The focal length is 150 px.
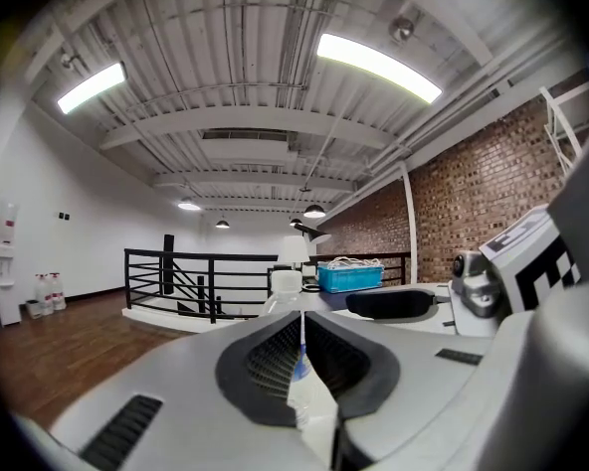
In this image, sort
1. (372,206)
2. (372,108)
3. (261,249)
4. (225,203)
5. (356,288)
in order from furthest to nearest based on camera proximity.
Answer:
1. (261,249)
2. (225,203)
3. (372,206)
4. (372,108)
5. (356,288)

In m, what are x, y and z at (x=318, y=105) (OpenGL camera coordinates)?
(0.322, 1.718, -1.609)

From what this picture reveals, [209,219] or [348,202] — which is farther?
[209,219]

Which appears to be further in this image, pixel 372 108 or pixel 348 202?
pixel 348 202

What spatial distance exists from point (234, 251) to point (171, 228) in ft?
7.104

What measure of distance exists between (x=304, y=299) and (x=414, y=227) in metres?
2.100

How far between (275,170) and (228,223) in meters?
2.834

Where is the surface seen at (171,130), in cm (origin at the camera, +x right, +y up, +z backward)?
(-165.4, 143.3, -143.9)

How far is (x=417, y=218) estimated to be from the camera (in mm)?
1920

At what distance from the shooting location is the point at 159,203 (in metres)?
3.062

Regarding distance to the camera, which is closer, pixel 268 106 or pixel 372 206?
pixel 268 106

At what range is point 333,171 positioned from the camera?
3.217 metres

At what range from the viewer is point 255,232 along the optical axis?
5192 mm

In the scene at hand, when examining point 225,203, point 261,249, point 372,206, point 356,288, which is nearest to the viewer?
point 356,288

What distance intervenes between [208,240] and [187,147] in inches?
135.23

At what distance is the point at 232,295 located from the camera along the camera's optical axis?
4492 mm

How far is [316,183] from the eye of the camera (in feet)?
11.406

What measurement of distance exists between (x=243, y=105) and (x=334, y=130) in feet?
4.133

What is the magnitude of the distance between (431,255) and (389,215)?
110.9 centimetres

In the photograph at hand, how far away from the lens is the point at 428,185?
1701mm

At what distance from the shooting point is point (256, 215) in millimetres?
5230

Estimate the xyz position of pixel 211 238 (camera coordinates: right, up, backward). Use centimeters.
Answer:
(-294.6, -11.5, -490.7)

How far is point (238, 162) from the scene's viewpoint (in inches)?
99.99
